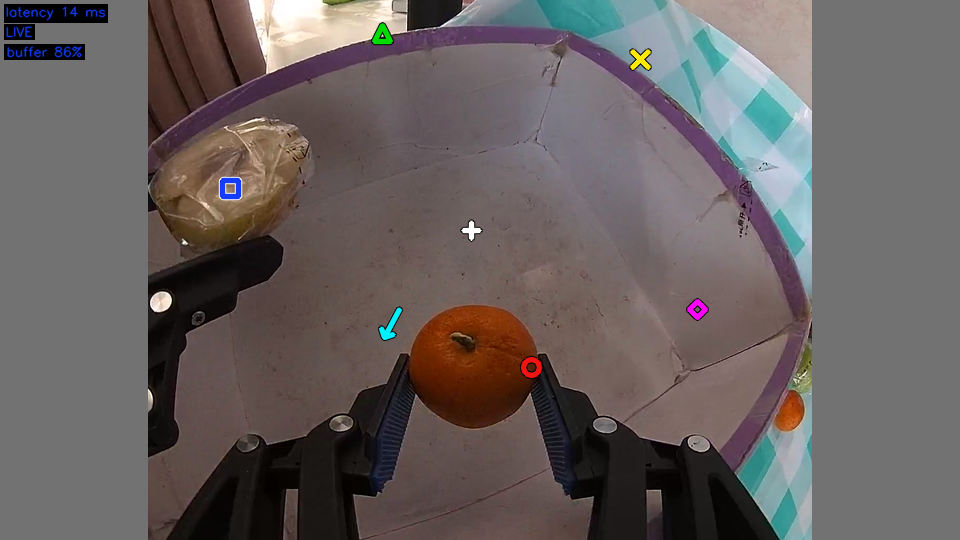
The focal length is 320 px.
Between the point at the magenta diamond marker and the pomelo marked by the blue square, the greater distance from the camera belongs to the point at the magenta diamond marker.
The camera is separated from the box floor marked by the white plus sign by 23.3 centimetres.
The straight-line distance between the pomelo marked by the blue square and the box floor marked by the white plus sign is 17.1 centimetres.
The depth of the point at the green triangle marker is 37.7 centimetres.
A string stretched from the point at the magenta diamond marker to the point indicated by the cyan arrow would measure 20.7 centimetres.
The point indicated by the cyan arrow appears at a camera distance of 19.1 centimetres.
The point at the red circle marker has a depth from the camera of 10.1 centimetres.
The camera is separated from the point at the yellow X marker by 20.5 centimetres.
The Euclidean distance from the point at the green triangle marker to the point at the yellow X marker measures 37.5 centimetres.
